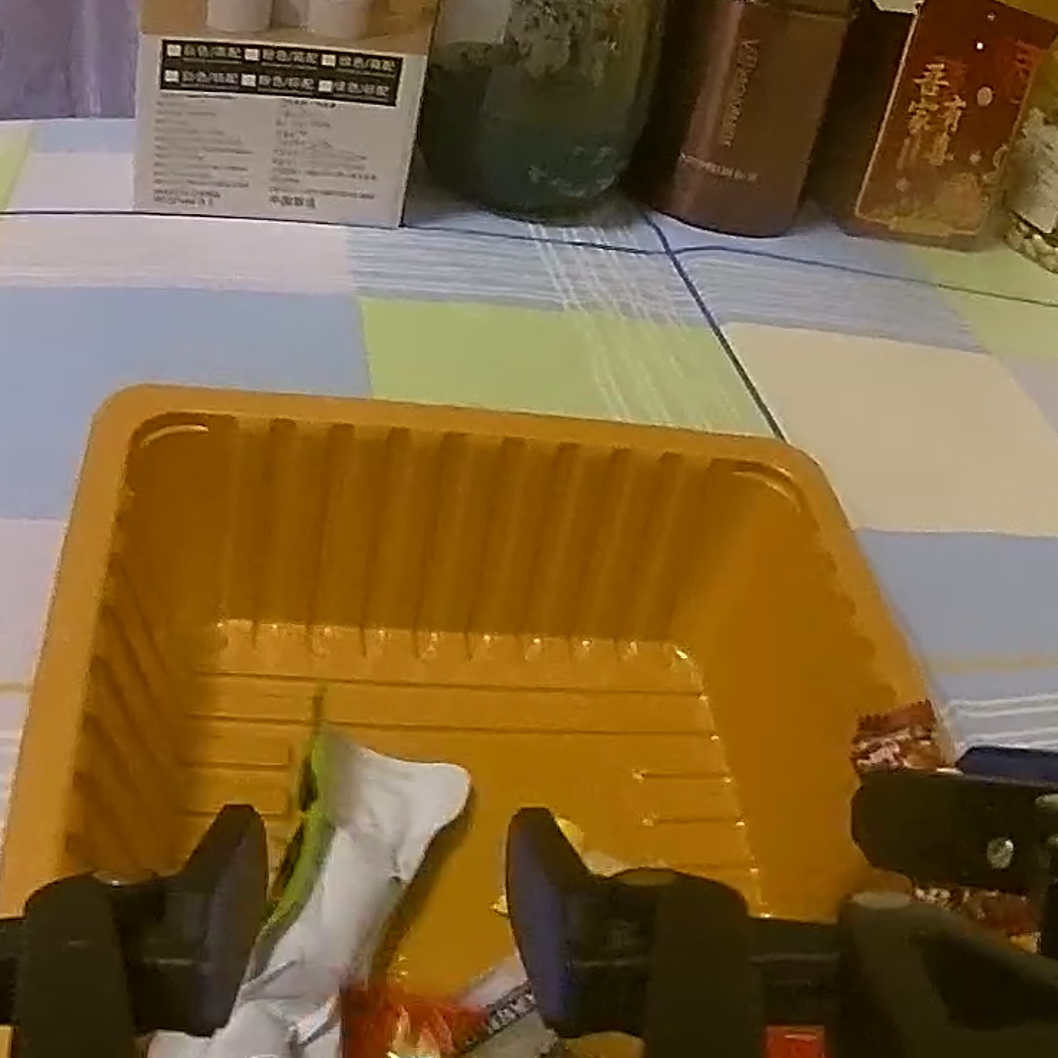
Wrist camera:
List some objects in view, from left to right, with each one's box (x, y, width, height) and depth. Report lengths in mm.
red candy wrapper: [851, 702, 184, 247], 195 mm
red snack packet: [851, 700, 99, 73], 195 mm

